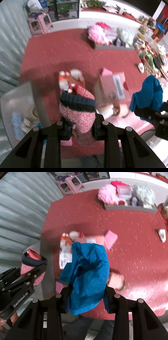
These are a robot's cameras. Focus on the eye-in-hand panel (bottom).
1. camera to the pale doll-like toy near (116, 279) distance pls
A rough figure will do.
24 centimetres
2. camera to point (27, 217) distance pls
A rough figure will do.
67 centimetres
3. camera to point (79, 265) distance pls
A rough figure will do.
10 centimetres
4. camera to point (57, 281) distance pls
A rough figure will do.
35 centimetres
